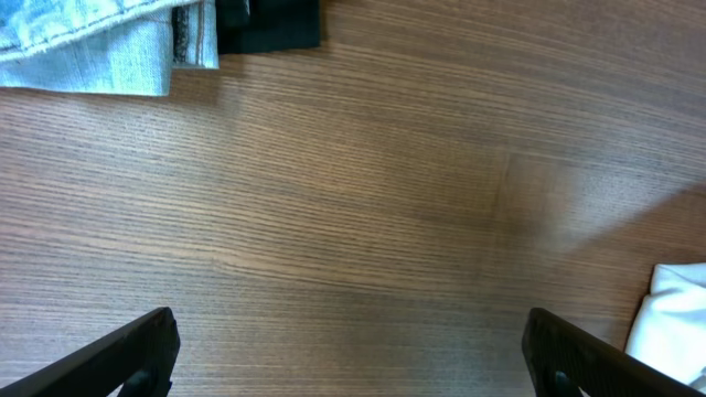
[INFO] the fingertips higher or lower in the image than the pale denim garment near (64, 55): lower
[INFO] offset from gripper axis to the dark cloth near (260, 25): 4.5 cm left, 7.2 cm up
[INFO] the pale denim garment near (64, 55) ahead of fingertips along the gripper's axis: 7.6 cm
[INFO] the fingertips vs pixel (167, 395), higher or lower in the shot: higher
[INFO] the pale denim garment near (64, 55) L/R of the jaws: left
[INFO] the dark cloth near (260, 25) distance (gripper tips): 15.0 cm
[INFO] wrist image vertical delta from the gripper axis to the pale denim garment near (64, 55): 6.2 cm up
